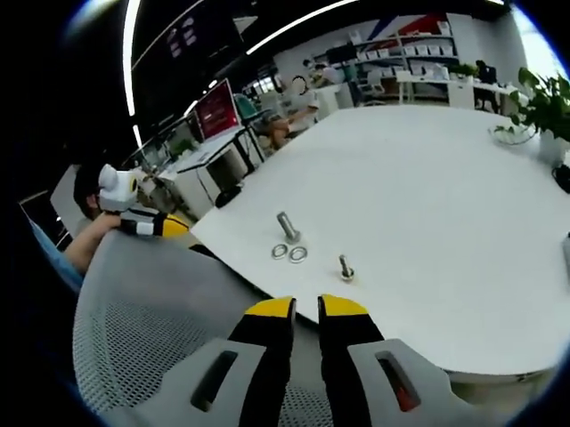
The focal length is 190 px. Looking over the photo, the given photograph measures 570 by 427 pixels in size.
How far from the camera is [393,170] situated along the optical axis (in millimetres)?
439

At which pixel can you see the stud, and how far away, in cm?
[288,227], 36.0 cm

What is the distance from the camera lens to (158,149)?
3855 mm

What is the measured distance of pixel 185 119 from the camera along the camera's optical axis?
3756 millimetres

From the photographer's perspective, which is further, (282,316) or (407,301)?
(407,301)

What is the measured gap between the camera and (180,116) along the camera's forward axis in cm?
387.7

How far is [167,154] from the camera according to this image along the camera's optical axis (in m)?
3.89

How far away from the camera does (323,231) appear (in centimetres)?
37.3

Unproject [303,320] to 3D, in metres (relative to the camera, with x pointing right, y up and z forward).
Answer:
(0.008, -0.163, 0.252)

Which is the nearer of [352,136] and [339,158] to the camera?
[339,158]

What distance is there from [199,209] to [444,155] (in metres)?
2.55

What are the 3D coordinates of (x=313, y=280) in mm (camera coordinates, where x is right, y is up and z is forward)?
(25, -112, 297)

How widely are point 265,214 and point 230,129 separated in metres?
0.51

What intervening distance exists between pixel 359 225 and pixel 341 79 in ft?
13.89

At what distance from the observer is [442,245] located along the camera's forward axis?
9.53 inches

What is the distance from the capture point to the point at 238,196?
25.66 inches

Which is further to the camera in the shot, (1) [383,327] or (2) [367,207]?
(2) [367,207]

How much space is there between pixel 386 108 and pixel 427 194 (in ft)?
2.72
